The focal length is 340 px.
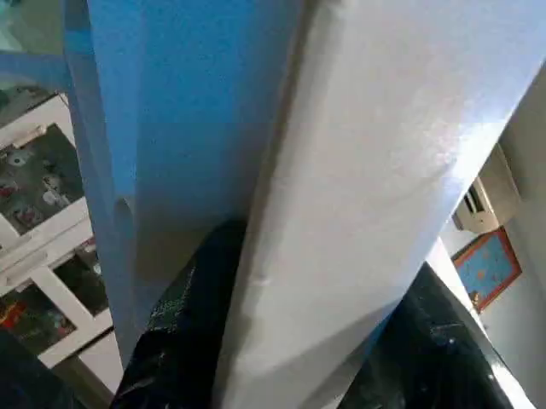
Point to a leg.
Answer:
(366,169)

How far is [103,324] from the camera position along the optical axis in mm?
1036
